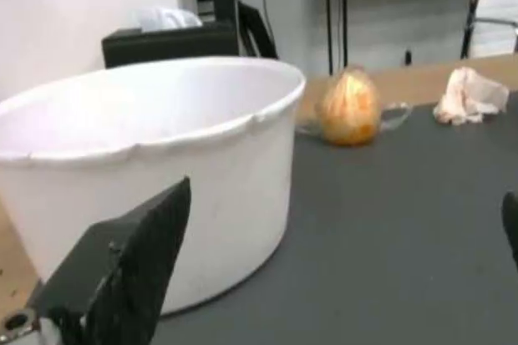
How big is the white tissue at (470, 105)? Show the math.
Physical size ≈ 6.8 cm
Edges: (462, 123), (484, 78)
Apparent size = √((484 − 462)² + (123 − 78)²) = 50 px
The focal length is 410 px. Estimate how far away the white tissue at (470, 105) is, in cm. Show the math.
Depth = focal length × physical size ÷ apparent size = 410 × 6.8 ÷ 50 = 55.8 cm
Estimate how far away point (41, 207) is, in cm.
21.8
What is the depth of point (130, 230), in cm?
9.7
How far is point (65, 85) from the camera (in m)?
0.349
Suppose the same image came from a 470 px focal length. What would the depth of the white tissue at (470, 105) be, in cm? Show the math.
Depth = focal length × physical size ÷ apparent size = 470 × 6.8 ÷ 50 = 63.9 cm
